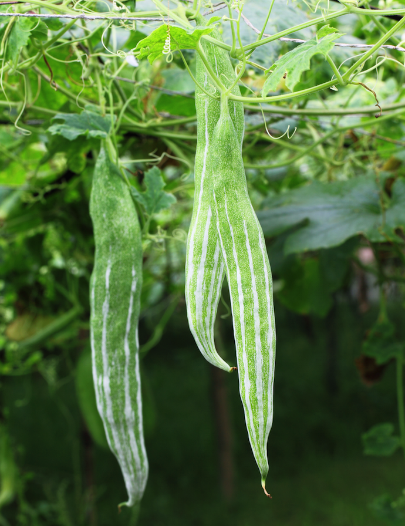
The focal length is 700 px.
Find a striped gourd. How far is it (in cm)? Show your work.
Location: (245, 282)
Endpoints: (221, 100), (265, 490)
Size in the image = sqrt((265 - 221)^2 + (490 - 100)^2) = 392 px
Actual size ≈ 37.0 cm
Distance = focal length * actual size / size in the image = 700 * 37.0 / 392 = 66.1 cm
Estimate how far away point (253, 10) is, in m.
0.890
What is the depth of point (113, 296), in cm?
77.4
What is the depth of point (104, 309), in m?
0.775
